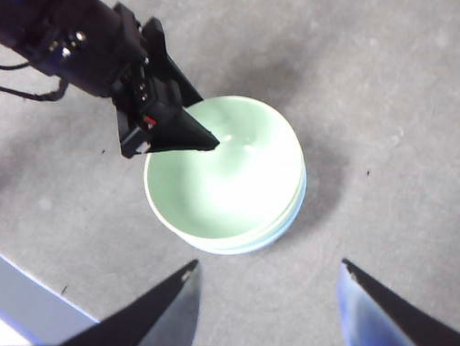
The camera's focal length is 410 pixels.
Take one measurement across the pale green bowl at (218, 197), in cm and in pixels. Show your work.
Physical span ~ 13.5 cm
Edge pixels: (175, 231), (277, 112)
Span in pixels = sqrt((277 - 175)**2 + (231 - 112)**2) = 157 px
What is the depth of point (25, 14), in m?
0.243
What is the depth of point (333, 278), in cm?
38.0
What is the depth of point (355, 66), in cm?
46.5
